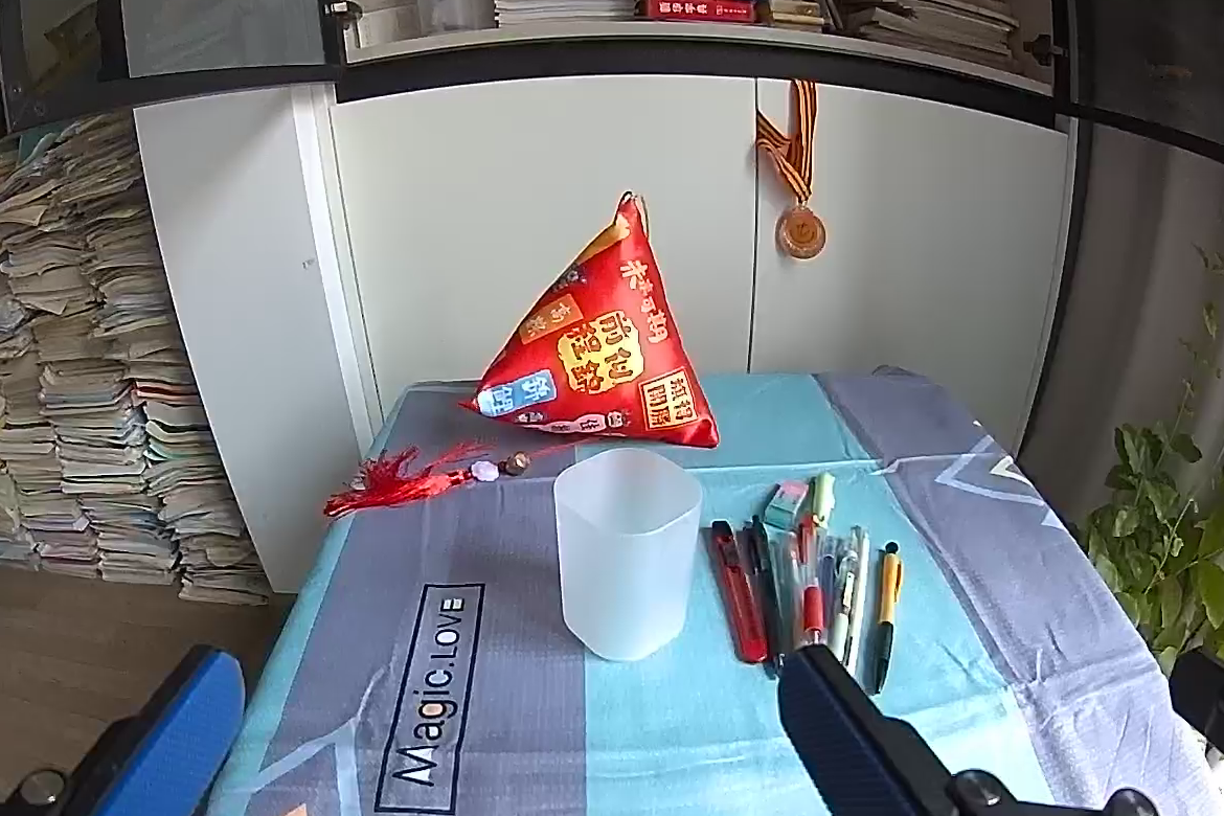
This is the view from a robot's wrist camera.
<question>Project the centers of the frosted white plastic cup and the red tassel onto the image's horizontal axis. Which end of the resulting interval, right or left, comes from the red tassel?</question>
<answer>left</answer>
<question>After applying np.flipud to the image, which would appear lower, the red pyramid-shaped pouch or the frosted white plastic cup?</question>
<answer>the red pyramid-shaped pouch</answer>
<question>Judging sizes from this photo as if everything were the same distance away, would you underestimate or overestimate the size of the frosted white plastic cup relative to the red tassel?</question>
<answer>overestimate</answer>
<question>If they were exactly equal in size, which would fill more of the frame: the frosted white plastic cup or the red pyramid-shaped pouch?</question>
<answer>the frosted white plastic cup</answer>
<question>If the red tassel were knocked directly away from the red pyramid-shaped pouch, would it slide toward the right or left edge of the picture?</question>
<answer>left</answer>
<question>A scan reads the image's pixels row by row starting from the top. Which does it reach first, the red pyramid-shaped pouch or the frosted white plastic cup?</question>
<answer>the red pyramid-shaped pouch</answer>
